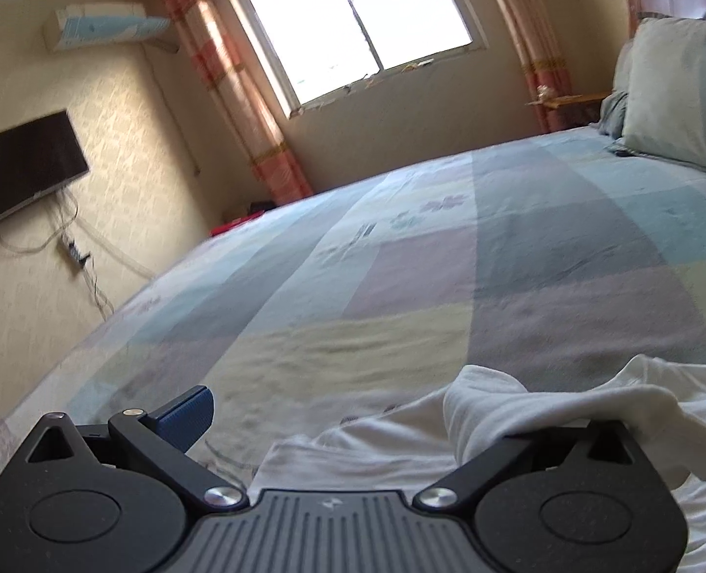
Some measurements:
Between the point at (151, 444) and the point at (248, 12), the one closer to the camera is the point at (151, 444).
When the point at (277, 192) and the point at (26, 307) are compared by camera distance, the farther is the point at (277, 192).
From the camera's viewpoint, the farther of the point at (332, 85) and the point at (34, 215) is the point at (332, 85).
